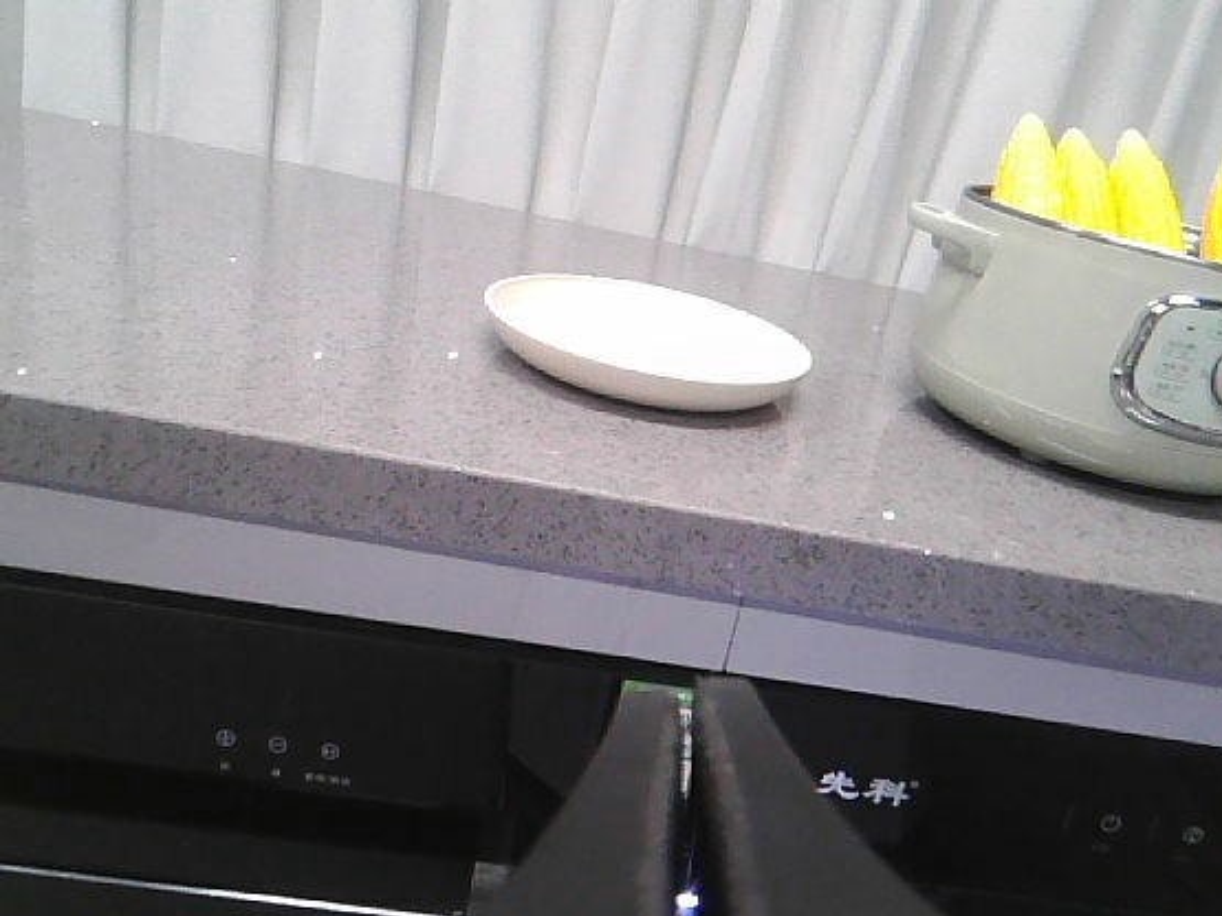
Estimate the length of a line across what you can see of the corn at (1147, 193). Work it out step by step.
Actual size ≈ 4.4 cm
Edges: (1109, 200), (1175, 188)
Apparent size = √((1175 − 1109)² + (200 − 188)²) = 67 px
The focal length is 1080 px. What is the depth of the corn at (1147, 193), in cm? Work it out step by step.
Distance from the camera = focal length × actual size / apparent size = 1080 × 4.4 / 67 = 70.9 cm
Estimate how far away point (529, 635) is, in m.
0.518
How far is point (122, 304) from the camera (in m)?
0.586
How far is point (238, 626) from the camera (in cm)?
50.8
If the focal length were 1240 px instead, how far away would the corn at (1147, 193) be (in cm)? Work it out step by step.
Distance from the camera = focal length × actual size / apparent size = 1240 × 4.4 / 67 = 81.4 cm
